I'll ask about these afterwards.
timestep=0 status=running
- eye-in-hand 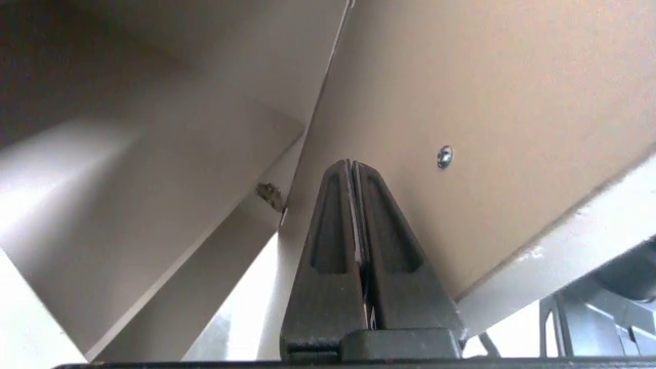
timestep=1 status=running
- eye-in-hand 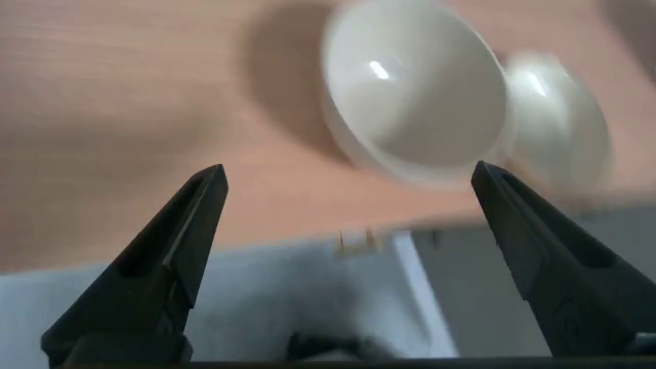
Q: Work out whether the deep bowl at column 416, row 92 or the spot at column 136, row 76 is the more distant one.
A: The deep bowl at column 416, row 92.
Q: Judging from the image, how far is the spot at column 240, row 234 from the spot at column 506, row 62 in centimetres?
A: 34.4 centimeters.
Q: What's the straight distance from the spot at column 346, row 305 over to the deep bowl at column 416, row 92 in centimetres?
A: 87.6 centimeters.
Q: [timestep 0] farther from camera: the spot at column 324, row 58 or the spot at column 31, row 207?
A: The spot at column 324, row 58.
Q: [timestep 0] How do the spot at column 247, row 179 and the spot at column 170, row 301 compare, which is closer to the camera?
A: The spot at column 247, row 179.
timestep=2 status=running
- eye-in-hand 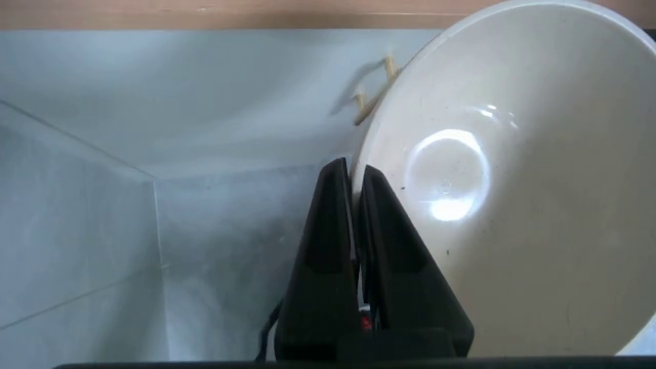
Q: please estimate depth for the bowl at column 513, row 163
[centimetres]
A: 18.8 centimeters.
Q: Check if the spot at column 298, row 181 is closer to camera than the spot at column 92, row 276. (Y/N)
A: N.
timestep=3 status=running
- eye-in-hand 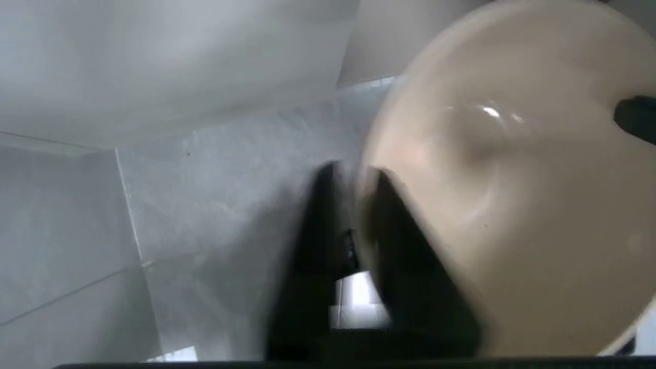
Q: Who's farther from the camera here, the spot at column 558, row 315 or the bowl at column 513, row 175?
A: The bowl at column 513, row 175.
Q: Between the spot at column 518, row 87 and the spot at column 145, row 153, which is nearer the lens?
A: The spot at column 518, row 87.
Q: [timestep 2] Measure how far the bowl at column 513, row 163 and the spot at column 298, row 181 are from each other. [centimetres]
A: 81.8 centimeters.
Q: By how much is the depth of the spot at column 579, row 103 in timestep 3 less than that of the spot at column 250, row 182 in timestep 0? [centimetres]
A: 29.2 centimeters.
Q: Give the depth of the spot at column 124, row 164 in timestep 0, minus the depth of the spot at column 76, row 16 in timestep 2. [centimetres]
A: 23.5 centimeters.
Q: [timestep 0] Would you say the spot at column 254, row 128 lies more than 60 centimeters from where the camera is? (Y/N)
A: N.
